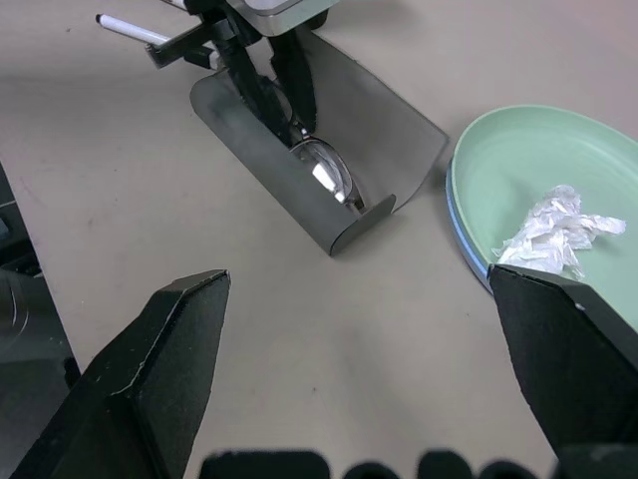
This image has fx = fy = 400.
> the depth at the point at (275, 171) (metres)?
0.239 metres
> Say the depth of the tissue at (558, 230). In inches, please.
9.3 inches
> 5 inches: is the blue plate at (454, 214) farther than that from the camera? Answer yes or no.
yes
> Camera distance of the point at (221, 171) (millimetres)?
250 millimetres
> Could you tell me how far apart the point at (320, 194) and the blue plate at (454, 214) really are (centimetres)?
8.2 centimetres
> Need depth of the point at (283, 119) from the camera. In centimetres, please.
25.4 centimetres
